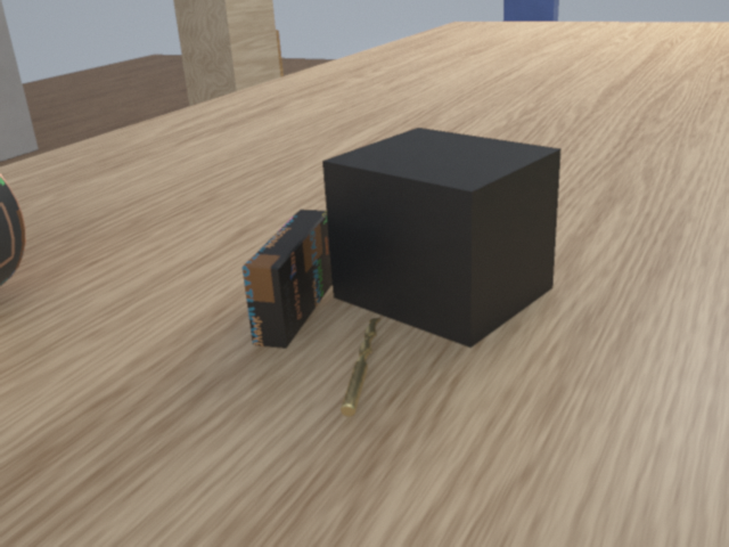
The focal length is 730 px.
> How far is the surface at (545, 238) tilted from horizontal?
90 degrees
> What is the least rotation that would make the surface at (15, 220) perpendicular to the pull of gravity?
90 degrees
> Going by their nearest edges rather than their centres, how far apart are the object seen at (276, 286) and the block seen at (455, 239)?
4 mm
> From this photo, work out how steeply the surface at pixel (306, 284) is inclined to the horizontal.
90 degrees
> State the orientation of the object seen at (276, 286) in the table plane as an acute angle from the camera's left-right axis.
74 degrees
